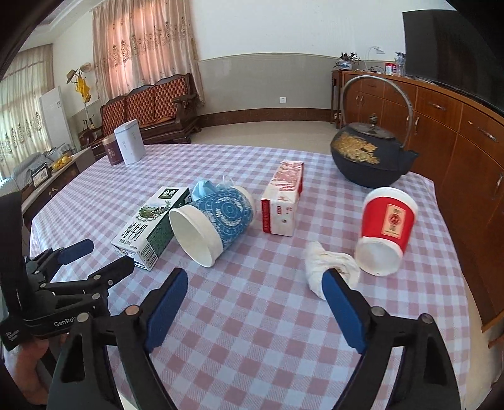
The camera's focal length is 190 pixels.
Lengthwise, the blue paper cup seen at 209,224 comes in at around ninety-six millimetres.
For the blue paper cup seen at 209,224, the width is fifty-nine millimetres.
The vector from the red paper cup seen at 389,211 to the blue paper cup seen at 209,224 has a length of one hundred eighty-one millimetres.
